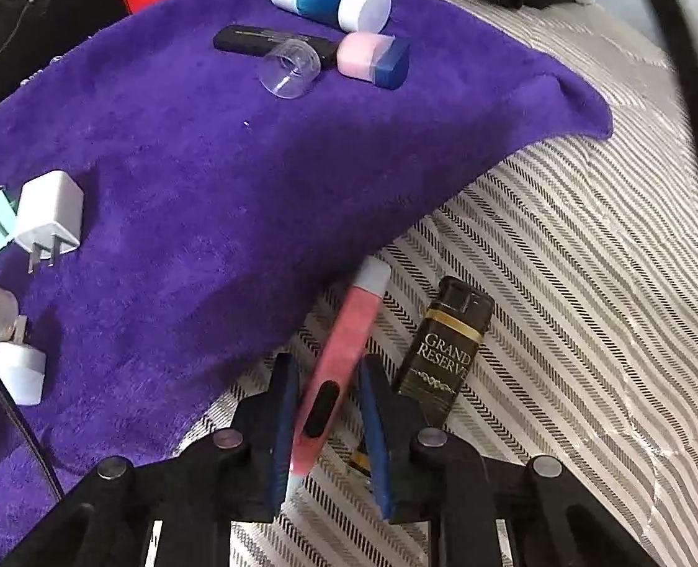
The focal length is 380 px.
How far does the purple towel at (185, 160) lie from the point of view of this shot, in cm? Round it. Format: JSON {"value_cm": 16}
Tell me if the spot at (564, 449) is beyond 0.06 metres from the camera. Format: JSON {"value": true}
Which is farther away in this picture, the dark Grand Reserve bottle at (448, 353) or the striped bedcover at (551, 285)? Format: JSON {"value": "striped bedcover"}
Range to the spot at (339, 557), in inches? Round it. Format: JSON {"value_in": 4}
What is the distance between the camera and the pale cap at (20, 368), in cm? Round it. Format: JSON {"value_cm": 10}
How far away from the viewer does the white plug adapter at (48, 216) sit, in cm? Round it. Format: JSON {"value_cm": 12}
